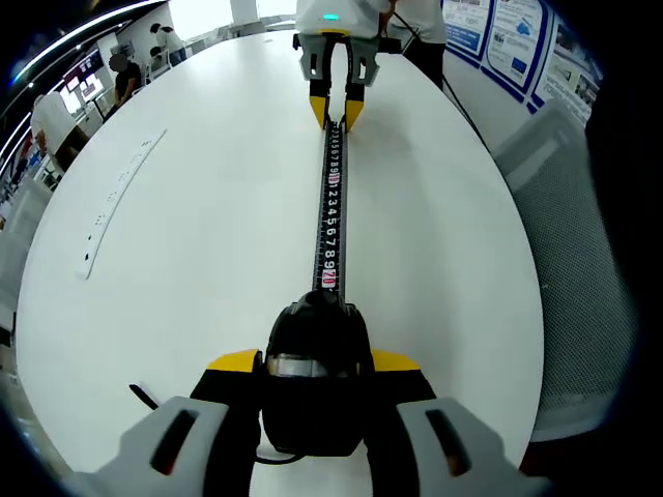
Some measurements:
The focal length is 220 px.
Prompt: How far does the camera sit from the spot at (x=269, y=93)?
A: 12.7 inches
B: 6.3 inches
Response: A

Prompt: Seen from the camera, which is farther off, the spot at (x=394, y=221) or the spot at (x=429, y=85)?
A: the spot at (x=394, y=221)
B: the spot at (x=429, y=85)
Response: B

Prompt: What is the depth value of the spot at (x=440, y=178)?
A: 6.0 inches
B: 4.1 inches
C: 8.9 inches
D: 2.7 inches
Response: C

Prompt: Give me the depth of the spot at (x=143, y=185).
A: 14.4 inches
B: 8.8 inches
C: 23.5 inches
D: 38.3 inches
Response: B

Prompt: How far is the spot at (x=272, y=198) from where the picture was taken?
A: 4.7 inches
B: 8.1 inches
Response: B

Prompt: Can you estimate how far the spot at (x=269, y=93) is from the spot at (x=272, y=198)?
A: 5.8 inches
B: 11.0 inches
Response: B

